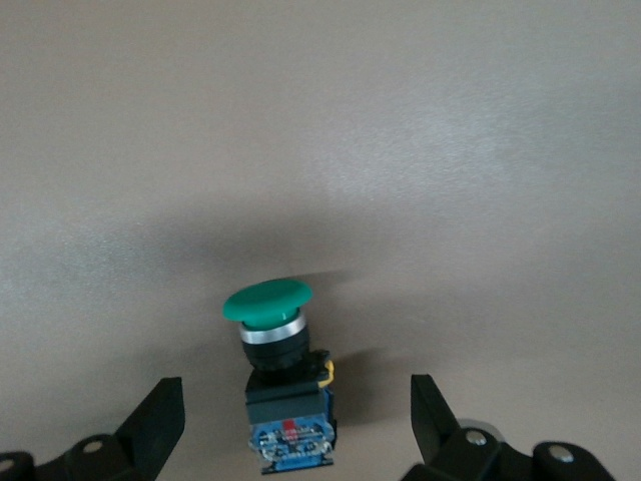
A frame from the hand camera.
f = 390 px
**Question:** If the end effector should aim straight at the green cap, what in-plane move is needed?
A) 1.2 centimetres left and 3.5 centimetres down B) 1.2 centimetres left and 3.5 centimetres up
**Answer:** B) 1.2 centimetres left and 3.5 centimetres up

**Question:** Depth reading at the green cap?
A) 15.7 centimetres B) 52.6 centimetres C) 28.8 centimetres D) 8.6 centimetres
**Answer:** A) 15.7 centimetres

